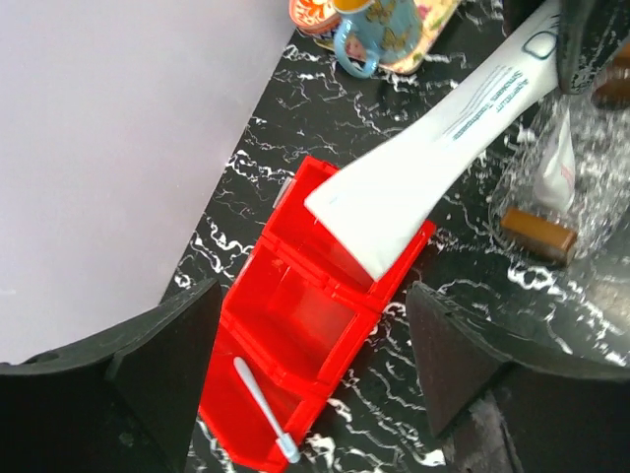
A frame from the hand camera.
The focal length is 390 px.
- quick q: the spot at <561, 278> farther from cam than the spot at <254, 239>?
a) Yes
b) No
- b
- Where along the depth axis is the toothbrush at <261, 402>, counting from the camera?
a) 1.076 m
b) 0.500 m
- b
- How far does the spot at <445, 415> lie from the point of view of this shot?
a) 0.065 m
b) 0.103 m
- b
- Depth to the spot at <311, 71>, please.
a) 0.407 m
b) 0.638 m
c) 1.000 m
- b
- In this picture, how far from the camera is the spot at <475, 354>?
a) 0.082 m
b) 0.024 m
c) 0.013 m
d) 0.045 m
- a
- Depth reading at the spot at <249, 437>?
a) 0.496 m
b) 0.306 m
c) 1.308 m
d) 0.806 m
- a
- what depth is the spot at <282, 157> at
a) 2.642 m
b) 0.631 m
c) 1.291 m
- b
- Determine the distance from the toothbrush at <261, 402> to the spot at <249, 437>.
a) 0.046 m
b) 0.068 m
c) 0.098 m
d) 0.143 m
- a
